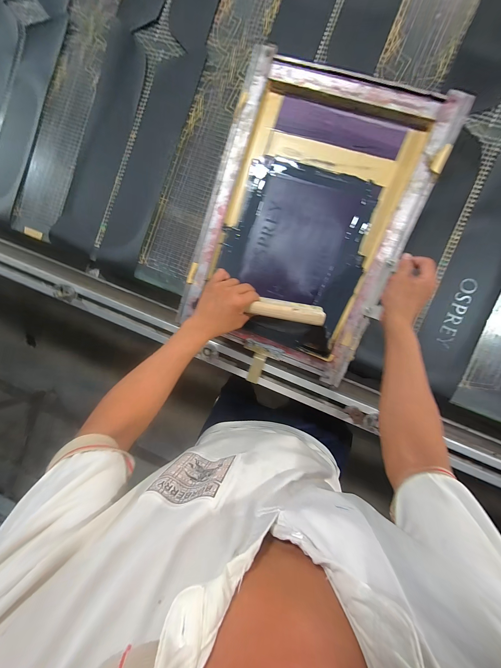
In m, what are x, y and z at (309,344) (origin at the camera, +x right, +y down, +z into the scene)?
(0.136, 0.023, 0.543)

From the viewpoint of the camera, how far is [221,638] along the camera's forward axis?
0.487 feet

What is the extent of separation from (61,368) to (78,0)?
69.81 inches

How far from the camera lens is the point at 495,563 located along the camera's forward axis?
21.3 cm

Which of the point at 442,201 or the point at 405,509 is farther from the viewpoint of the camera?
the point at 442,201

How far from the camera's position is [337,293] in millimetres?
519

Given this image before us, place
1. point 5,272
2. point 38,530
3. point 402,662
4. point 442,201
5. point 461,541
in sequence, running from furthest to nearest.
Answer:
point 5,272 → point 442,201 → point 461,541 → point 38,530 → point 402,662

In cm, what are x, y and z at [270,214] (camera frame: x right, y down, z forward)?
(4.4, -26.3, 52.0)

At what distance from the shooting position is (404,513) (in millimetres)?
281

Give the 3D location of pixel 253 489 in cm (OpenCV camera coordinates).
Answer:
(0.3, 19.7, 30.1)

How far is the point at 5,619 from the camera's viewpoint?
0.14 m

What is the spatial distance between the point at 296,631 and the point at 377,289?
48.1cm

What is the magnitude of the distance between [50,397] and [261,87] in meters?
2.01

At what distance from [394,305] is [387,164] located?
0.924ft

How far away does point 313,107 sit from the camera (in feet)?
1.52

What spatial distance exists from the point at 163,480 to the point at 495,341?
672 mm

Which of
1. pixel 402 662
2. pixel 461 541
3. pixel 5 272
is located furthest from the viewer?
pixel 5 272

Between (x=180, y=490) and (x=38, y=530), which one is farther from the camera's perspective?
(x=180, y=490)

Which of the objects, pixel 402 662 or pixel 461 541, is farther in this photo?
pixel 461 541

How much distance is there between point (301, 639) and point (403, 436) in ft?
0.90

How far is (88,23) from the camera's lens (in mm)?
610

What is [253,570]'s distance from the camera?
7.50 inches

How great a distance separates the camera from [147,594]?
0.17 metres
